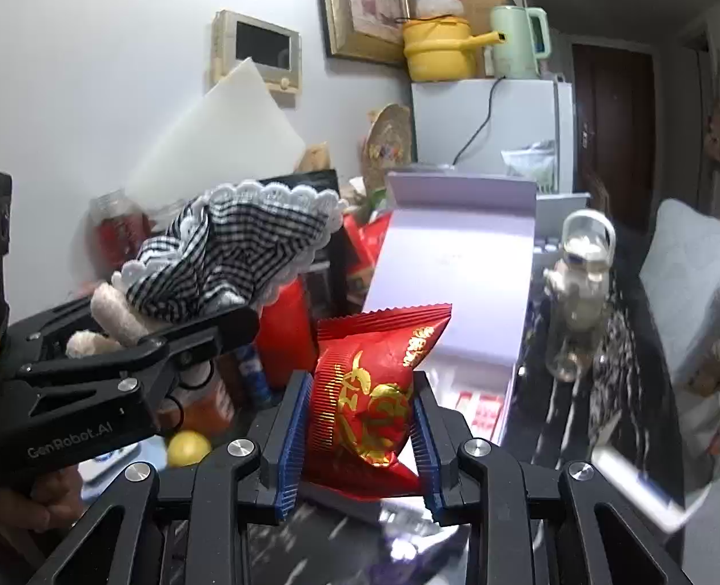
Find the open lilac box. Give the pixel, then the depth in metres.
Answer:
[457,263], 0.473 metres

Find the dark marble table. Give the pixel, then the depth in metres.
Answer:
(628, 389), 0.382 metres

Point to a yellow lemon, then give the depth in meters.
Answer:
(187, 449), 0.329 meters

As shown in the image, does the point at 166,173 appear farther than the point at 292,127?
No

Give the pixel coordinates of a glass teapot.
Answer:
(583, 275)

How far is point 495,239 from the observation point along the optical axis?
18.31 inches

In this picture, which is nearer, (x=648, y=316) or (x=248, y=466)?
(x=248, y=466)

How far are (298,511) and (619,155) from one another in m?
3.986

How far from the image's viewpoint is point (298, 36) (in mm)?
617

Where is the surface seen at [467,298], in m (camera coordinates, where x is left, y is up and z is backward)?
(-0.141, -0.008, -0.448)

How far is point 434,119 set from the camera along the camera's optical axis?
3.280 ft

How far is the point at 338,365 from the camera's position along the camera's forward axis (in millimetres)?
110

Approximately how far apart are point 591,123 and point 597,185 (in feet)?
9.142

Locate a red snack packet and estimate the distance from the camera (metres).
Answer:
[371,383], 0.102 metres

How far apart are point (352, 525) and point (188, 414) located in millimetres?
223

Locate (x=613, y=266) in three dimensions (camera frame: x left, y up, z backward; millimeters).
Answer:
(-637, 63, -718)

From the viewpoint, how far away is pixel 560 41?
8.163 ft

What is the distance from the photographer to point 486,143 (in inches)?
37.34

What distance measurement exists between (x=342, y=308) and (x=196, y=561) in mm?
522

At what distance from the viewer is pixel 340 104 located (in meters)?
0.829

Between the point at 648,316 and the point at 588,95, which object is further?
the point at 588,95

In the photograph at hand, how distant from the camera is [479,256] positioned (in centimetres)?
46.4
